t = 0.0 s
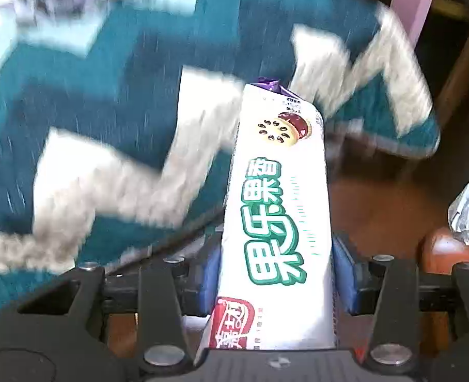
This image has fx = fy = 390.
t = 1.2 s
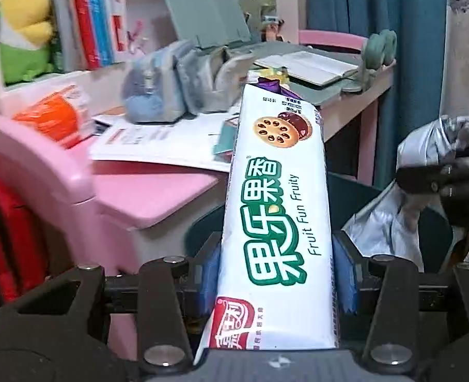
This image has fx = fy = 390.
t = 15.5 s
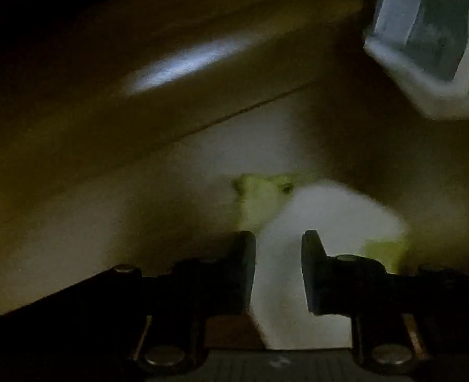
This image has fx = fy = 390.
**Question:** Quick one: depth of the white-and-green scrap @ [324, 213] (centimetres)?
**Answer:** 17.5 cm.

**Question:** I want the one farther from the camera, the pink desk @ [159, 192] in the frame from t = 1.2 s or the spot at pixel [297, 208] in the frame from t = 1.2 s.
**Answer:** The pink desk @ [159, 192] in the frame from t = 1.2 s.

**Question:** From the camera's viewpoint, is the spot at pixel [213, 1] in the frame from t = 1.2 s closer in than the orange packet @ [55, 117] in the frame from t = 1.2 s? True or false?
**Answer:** False.

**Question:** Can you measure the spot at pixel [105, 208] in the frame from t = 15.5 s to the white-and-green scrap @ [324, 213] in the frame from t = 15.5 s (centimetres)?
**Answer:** 9.8 cm.

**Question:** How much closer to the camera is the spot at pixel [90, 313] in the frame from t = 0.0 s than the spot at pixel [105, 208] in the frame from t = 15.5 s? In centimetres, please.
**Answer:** 8.7 cm.

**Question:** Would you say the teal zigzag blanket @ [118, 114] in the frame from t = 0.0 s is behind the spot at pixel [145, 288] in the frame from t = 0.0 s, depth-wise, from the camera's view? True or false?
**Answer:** True.

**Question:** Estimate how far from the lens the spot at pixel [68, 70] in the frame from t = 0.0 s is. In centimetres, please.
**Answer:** 38.3 cm.

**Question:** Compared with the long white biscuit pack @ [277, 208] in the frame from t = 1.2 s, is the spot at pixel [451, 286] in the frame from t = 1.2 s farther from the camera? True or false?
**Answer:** False.

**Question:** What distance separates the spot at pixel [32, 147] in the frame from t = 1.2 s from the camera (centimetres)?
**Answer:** 41.9 cm.

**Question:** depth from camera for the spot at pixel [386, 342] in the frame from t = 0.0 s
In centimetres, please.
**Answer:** 6.2 cm.

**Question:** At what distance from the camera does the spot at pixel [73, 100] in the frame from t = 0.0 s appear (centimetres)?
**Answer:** 35.7 cm.

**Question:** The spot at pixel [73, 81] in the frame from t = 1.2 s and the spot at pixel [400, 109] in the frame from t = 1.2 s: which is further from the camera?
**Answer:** The spot at pixel [400, 109] in the frame from t = 1.2 s.

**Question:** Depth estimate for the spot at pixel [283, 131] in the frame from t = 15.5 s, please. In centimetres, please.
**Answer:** 17.7 cm.

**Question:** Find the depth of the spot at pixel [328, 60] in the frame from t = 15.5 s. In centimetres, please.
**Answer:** 18.3 cm.

